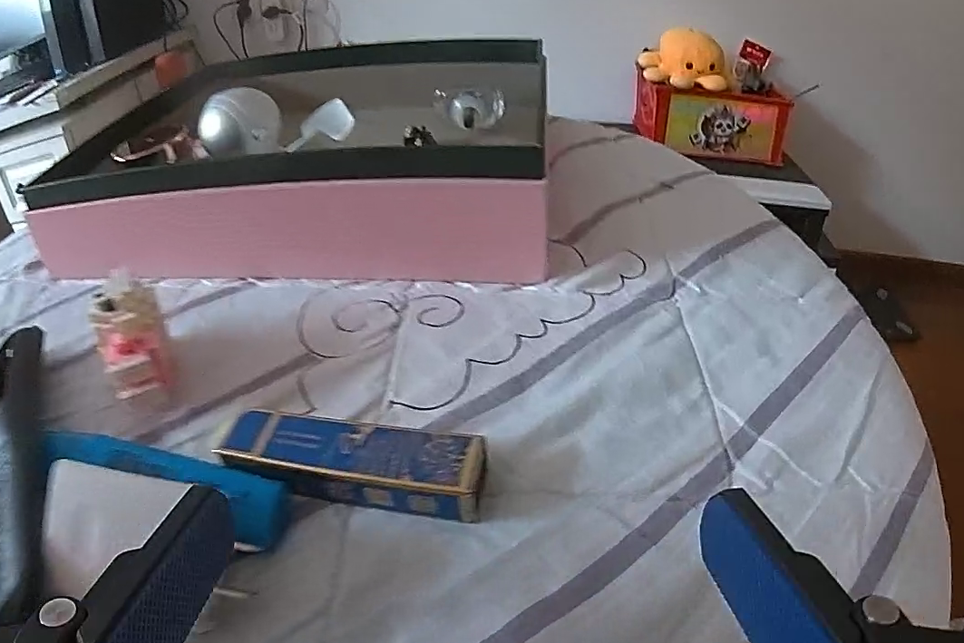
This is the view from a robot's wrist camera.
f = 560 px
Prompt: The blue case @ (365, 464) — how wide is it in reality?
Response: ~23 millimetres.

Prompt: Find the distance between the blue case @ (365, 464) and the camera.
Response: ~146 millimetres.

